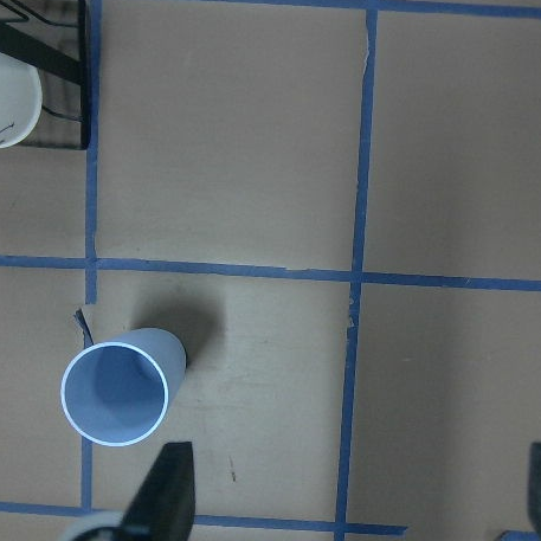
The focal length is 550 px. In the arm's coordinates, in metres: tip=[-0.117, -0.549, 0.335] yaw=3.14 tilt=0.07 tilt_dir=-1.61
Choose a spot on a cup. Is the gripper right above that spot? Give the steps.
Cup: pixel (120, 384)
Going straight down, the gripper lands at: (330, 306)
Error right in the picture: about -0.185 m
Error up in the picture: about -0.060 m
Picture right, in the arm's axes = (cos(yaw), sin(yaw)) = (cos(3.14), sin(3.14)) = (-1.000, 0.002)
Picture up, in the arm's axes = (-sin(yaw), cos(yaw)) = (-0.002, -1.000)
Move = error right * picture right + error up * picture up = -0.185 * (-1.000, 0.002) + (-0.060) * (-0.002, -1.000) = (0.185, 0.060) m
New position = tip + move = (-0.117, -0.549) + (0.185, 0.060) = (0.068, -0.489) m
Length of the move = sqrt(0.185^2 + 0.060^2) = 0.194 m
Lined up (within 0.02 m)? 0.194 >= 0.02, so no
